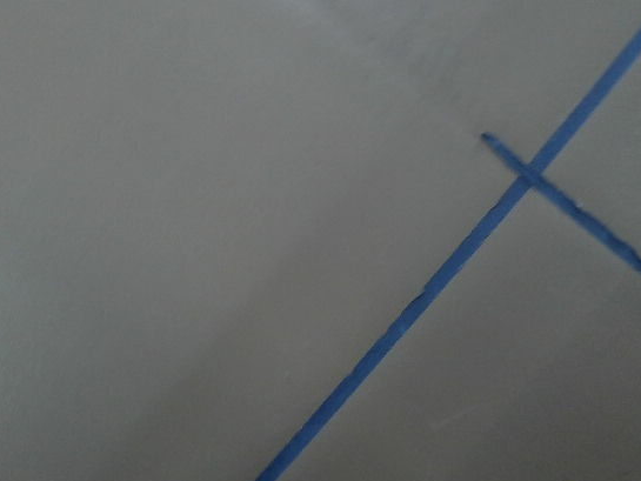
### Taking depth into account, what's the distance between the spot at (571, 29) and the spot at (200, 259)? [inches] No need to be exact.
about 11 in

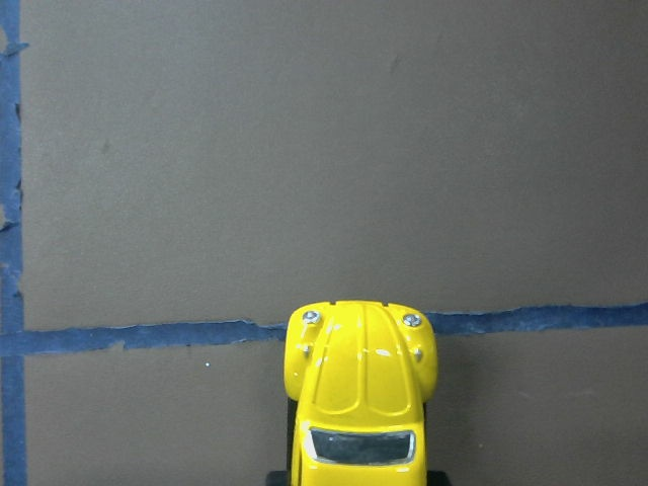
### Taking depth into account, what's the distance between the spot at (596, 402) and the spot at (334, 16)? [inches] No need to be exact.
about 7 in

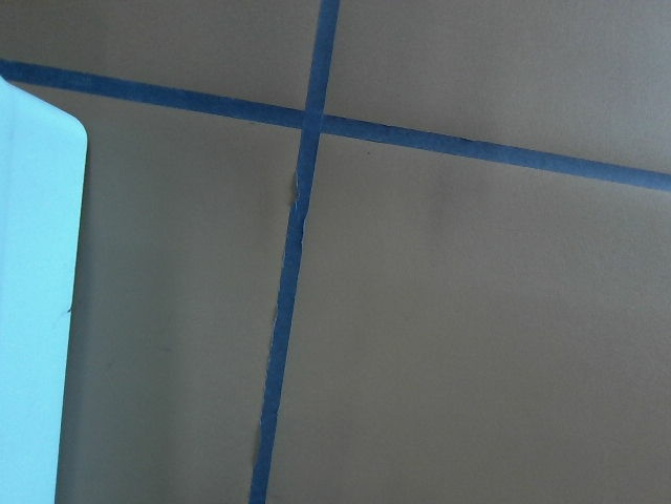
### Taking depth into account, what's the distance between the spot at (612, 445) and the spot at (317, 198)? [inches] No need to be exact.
about 10 in

